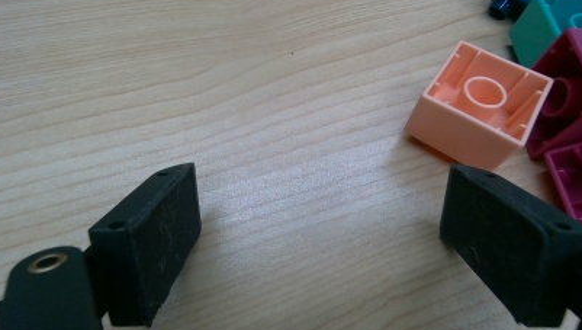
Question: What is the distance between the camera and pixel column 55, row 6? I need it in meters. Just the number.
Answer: 0.16

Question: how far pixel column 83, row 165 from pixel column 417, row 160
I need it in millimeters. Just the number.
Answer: 121

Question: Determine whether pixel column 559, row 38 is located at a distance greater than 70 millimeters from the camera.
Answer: Yep.

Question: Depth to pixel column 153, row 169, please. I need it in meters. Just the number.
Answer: 0.11

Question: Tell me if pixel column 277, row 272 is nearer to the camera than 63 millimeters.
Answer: Nope.

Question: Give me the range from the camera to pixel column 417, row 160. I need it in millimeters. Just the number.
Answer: 114

